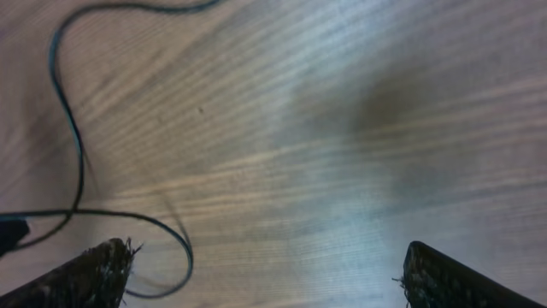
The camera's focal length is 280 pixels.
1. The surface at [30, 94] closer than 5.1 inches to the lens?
No.
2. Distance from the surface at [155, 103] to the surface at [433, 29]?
9.5 inches.
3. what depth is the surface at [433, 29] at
7.2 inches.
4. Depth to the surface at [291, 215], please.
10.3 inches.
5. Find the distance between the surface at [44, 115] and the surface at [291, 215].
12.1 inches.
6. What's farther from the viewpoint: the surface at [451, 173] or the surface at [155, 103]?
The surface at [155, 103].
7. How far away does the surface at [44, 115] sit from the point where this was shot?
12.6 inches.
